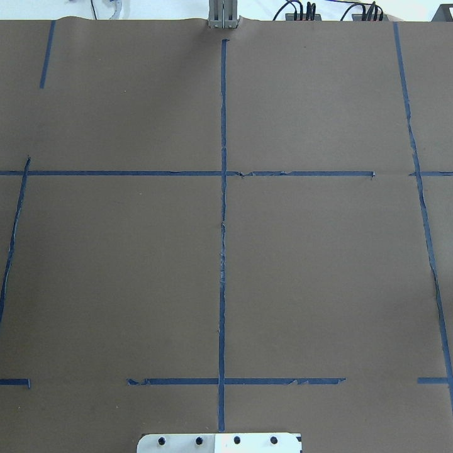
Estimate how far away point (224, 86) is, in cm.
97.3
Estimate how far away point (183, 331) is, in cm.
78.5
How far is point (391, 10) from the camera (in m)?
1.168
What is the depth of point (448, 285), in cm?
81.8
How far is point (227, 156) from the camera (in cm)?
91.3
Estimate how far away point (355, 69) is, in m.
0.991
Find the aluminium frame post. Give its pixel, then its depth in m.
(223, 14), 0.992 m
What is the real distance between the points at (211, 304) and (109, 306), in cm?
18.7
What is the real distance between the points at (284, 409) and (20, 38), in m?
0.990
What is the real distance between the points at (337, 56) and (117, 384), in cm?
83.8
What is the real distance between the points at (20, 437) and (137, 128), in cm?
61.9
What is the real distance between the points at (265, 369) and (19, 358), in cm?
43.0
